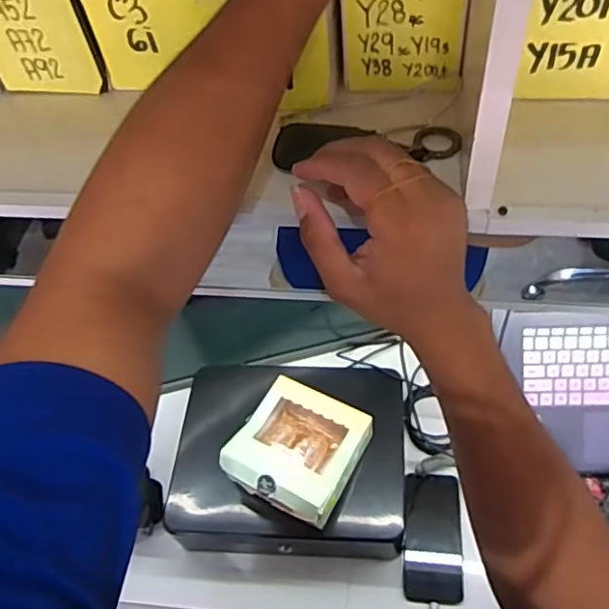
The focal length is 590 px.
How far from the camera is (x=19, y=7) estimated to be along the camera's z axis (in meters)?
0.464

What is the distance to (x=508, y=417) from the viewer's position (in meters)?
0.372

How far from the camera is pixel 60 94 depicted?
0.528 m

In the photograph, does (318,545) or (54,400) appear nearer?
(54,400)

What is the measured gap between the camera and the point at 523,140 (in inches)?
18.63

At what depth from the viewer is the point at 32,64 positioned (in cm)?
50.1

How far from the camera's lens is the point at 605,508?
2.418ft

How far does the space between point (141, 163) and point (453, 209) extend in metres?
0.183

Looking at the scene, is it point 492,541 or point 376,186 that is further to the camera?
point 492,541

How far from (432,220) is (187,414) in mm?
560

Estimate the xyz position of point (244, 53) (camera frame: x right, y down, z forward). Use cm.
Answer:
(-3.2, -13.7, 32.5)

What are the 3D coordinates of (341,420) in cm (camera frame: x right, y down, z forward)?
(4.6, 14.2, 72.5)

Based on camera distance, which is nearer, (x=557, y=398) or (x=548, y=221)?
(x=548, y=221)

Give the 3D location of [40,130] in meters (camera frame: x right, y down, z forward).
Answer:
(-0.242, -0.160, 0.554)

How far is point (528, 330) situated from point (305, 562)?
416mm

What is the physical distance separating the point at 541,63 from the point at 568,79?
2.6 centimetres

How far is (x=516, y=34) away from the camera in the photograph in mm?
297

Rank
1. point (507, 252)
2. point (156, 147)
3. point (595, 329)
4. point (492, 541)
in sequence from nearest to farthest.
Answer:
point (156, 147), point (492, 541), point (595, 329), point (507, 252)

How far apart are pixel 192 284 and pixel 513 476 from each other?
23.2 centimetres

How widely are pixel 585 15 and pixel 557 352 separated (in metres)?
0.475

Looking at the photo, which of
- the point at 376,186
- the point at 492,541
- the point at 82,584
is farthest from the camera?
the point at 492,541

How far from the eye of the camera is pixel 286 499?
664mm

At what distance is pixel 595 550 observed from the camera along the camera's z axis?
1.191 feet
